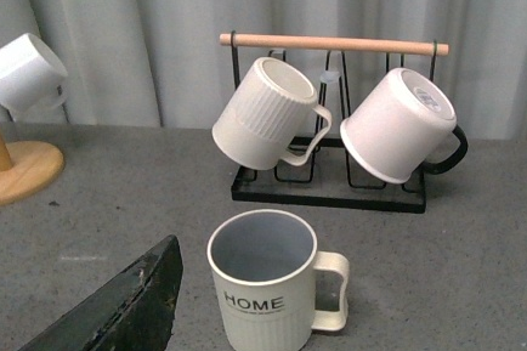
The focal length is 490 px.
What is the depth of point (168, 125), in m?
0.739
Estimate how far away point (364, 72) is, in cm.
63.2
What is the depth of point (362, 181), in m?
0.598
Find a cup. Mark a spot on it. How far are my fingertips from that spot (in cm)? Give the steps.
Where the fingertips would meet: pixel (368, 248), depth: about 10.0 cm
Cup: pixel (264, 255), depth: about 42.9 cm
Ahead = object depth - fingertip depth = 42.9 - 10.0 = 32.9 cm
Right of the fingertips: about -6.7 cm
Down from the fingertips: about 8.0 cm
Total distance = sqrt(ahead^2 + right^2 + down^2) = sqrt(32.9^2 + (-6.7)^2 + 8.0^2) = 34.5 cm
